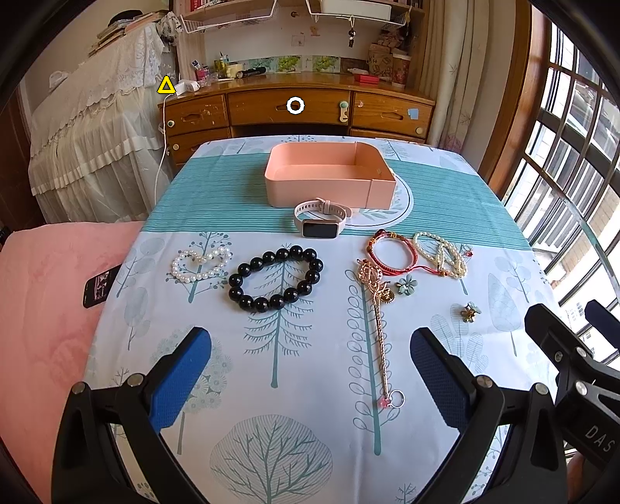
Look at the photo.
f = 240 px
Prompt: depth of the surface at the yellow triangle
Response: approx. 790 millimeters

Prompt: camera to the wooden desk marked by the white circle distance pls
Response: approx. 783 millimeters

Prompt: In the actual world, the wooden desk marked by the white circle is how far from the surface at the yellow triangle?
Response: approx. 732 millimeters

